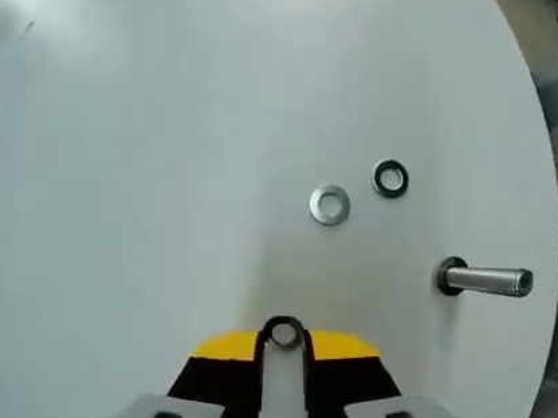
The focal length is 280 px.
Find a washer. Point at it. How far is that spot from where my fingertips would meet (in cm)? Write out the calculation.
Where the fingertips would meet: at (272, 313), depth ≈ 12.4 cm
Washer: at (329, 190), depth ≈ 13.6 cm
Ahead = object depth - fingertip depth = 13.6 - 12.4 = 1.2 cm
Right of the fingertips ≈ 2.8 cm
Down from the fingertips ≈ -5.7 cm
Straight-line distance = sqrt(ahead^2 + right^2 + down^2) = sqrt(1.2^2 + 2.8^2 + (-5.7)^2) = 6.5 cm
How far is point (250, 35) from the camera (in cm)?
16.0
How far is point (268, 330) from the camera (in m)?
0.12
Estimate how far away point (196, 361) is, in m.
0.08
